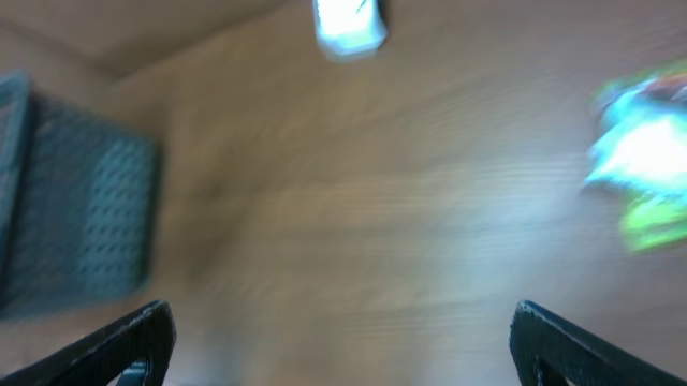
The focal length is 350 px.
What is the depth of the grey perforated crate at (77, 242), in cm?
63.9
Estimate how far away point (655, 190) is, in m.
0.316
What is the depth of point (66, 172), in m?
0.607
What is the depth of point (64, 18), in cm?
75.5
